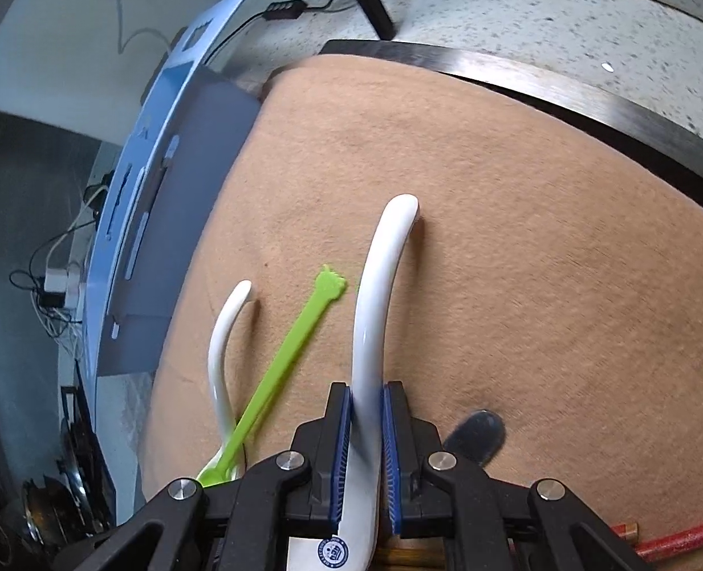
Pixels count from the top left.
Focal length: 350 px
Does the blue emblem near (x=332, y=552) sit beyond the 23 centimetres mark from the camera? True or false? False
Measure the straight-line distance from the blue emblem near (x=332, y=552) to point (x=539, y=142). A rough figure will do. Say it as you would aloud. Seventeen centimetres
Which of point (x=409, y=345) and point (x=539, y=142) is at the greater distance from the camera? Point (x=409, y=345)
